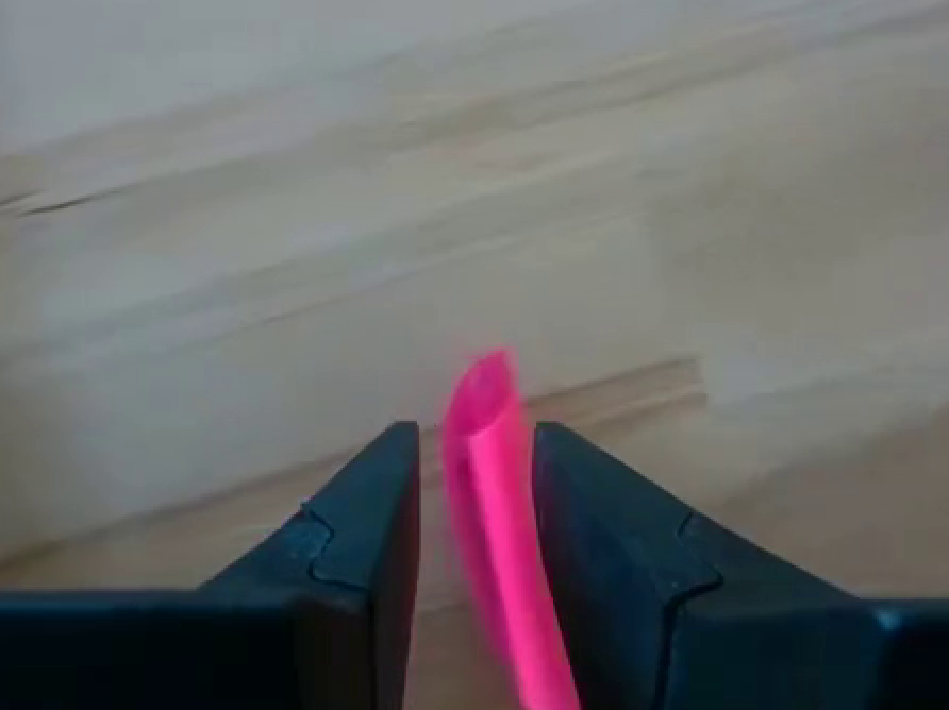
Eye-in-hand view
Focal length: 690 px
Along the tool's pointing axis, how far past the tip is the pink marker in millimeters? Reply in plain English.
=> Estimated 15 mm.
